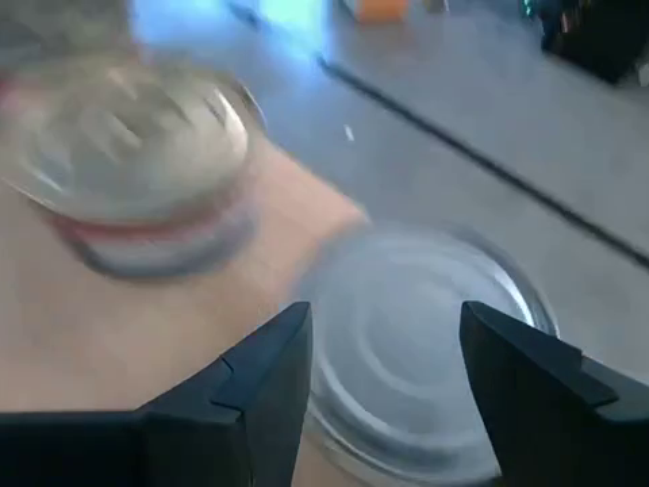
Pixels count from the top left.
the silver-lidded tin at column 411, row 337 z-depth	5 in
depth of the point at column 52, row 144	6 in
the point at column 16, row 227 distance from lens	7 in
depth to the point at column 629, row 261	55 in
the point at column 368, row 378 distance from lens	5 in
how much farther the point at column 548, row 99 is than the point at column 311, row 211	68 in
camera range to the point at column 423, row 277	6 in
